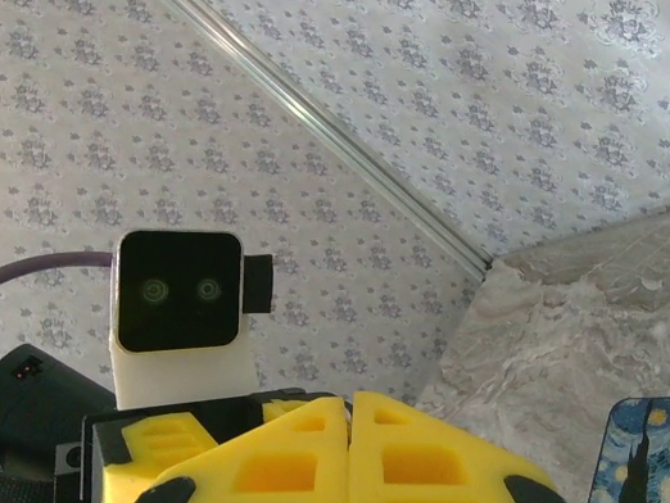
> the spot at pixel (85, 59) vs the spot at pixel (424, 68), which is further away
spot at pixel (85, 59)
> Which of these is closer to the viewer: the spot at pixel (66, 462) or the spot at pixel (642, 303)?
spot at pixel (66, 462)
> Report the depth value at the spot at pixel (625, 158). Measure in mm. A rough figure will do.
558
> How much more remote from the camera is the spot at pixel (197, 361) than the spot at pixel (114, 436)? Measure in mm. A rough figure will do.
27
> Not the pixel distance, the real one: how far is the spot at pixel (642, 303) from the spot at pixel (625, 158)? Measure in mm. A rough figure will do.
164
> How far does the spot at pixel (424, 68) sit from the spot at pixel (197, 361)? Measure in mm. A rough figure will do.
584
> Let me check the distance from the spot at pixel (114, 436) to the spot at pixel (66, 462). Measure in mm. A rough figure will do.
34
